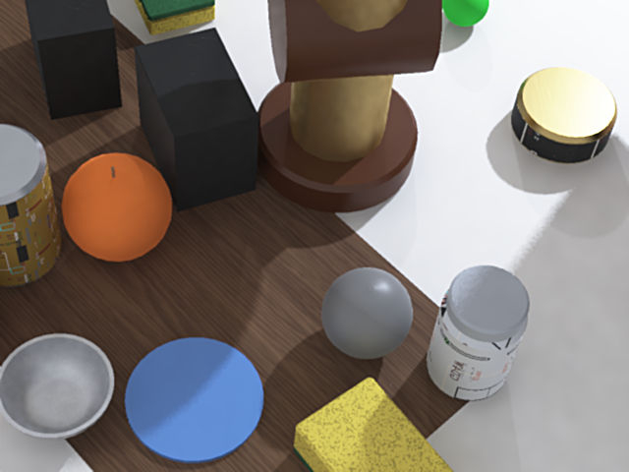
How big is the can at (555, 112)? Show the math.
True size: about 8.2 cm
Edges: (516, 99), (611, 131)
Apparent size = sqrt((611 - 516)^2 + (131 - 99)^2) = 100 px
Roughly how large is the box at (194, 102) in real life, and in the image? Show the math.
True size: about 13.2 cm
Edges: (176, 37), (222, 198)
Apparent size = sqrt((222 - 176)^2 + (198 - 37)^2) = 167 px
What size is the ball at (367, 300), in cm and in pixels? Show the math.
True size: about 6.5 cm
Edges: (367, 267), (367, 358)
Apparent size = 358 - 267 = 91 px
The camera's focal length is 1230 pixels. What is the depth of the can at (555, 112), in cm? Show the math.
Depth = focal length * true size / apparent size = 1230 * 8.2 / 100 = 100.9 cm
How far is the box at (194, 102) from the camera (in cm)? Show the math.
Depth = focal length * true size / apparent size = 1230 * 13.2 / 167 = 97.2 cm
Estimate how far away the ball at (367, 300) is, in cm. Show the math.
Depth = focal length * true size / apparent size = 1230 * 6.5 / 91 = 87.9 cm
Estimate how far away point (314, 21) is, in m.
0.840
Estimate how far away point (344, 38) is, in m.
0.848
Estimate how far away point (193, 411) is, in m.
0.875
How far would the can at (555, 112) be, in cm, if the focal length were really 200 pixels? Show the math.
Depth = focal length * true size / apparent size = 200 * 8.2 / 100 = 16.4 cm
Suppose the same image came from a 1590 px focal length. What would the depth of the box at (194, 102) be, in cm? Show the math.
Depth = focal length * true size / apparent size = 1590 * 13.2 / 167 = 125.7 cm
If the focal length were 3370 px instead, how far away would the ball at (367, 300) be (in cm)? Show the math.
Depth = focal length * true size / apparent size = 3370 * 6.5 / 91 = 240.7 cm
